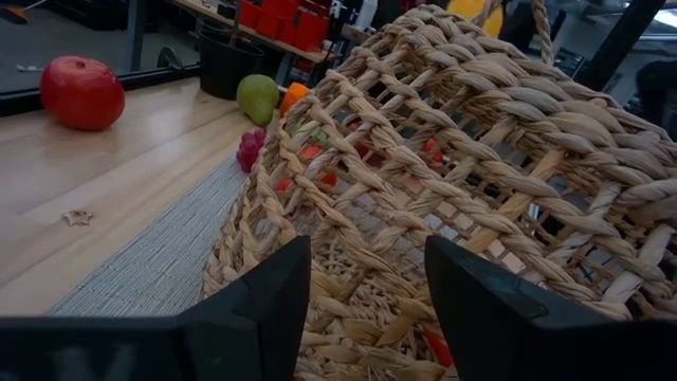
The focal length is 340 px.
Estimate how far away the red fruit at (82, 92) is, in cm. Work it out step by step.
Actual span ≈ 8.1 cm
Endpoints: (76, 128), (88, 59)
Apparent span = √((88 - 76)² + (128 - 59)²) = 70 px
Distance = focal length · actual span / apparent span = 340 · 8.1 / 70 = 39.3 cm
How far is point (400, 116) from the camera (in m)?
0.158
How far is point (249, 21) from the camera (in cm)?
226.6
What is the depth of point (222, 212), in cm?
36.6
